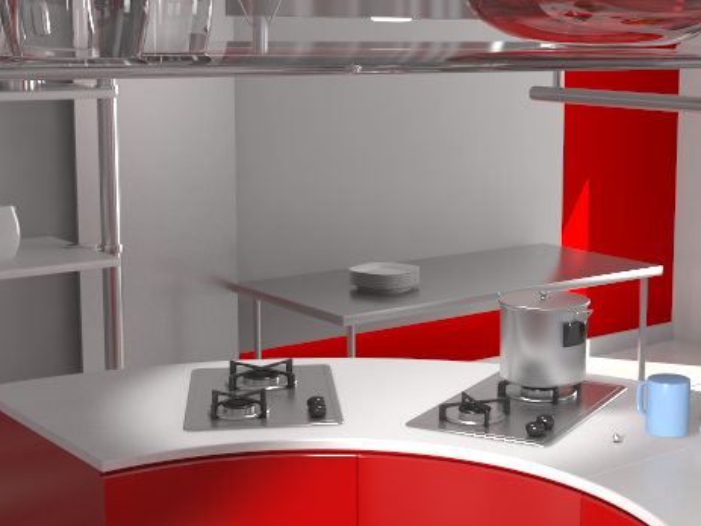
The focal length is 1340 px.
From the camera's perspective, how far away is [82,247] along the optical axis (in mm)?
4381

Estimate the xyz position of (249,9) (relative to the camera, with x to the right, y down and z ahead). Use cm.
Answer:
(-18, -46, 247)

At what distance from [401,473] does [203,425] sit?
39cm

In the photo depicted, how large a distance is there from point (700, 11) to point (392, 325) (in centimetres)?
472

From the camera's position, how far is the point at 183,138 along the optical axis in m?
4.82

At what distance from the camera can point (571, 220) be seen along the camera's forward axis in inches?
254

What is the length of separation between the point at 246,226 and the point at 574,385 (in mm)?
2485

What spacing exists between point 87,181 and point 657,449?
2.72 meters

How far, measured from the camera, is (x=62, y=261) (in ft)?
13.6

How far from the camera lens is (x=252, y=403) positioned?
2667 millimetres

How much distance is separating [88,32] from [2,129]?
163 inches

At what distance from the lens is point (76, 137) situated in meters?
4.60

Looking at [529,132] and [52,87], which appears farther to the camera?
[529,132]

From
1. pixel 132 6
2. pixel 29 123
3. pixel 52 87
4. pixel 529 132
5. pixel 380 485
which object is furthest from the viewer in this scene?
pixel 529 132

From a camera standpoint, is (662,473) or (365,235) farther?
(365,235)

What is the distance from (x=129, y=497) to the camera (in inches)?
96.7

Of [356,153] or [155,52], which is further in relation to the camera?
[356,153]

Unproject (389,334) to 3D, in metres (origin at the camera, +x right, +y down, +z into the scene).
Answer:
(0.18, 0.31, 5.93)

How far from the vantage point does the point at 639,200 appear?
6.72 metres

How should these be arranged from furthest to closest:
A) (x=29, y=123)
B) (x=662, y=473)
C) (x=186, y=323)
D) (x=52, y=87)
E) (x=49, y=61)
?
(x=186, y=323) → (x=29, y=123) → (x=52, y=87) → (x=662, y=473) → (x=49, y=61)

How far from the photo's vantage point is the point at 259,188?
16.7 ft

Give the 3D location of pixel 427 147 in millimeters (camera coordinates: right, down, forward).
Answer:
(318, -474, 5522)

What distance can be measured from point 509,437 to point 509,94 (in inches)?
135
